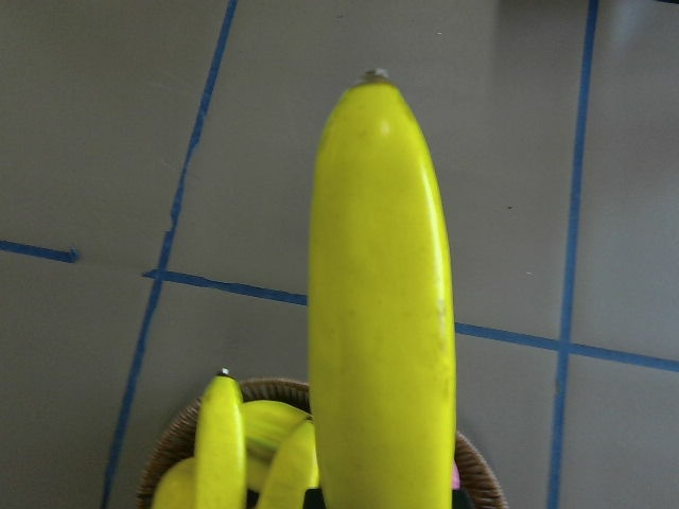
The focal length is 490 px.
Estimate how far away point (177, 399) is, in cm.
46.8
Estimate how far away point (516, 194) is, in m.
0.501
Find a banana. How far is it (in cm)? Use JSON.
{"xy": [380, 285], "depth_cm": 11.4}
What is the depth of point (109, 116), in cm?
53.5
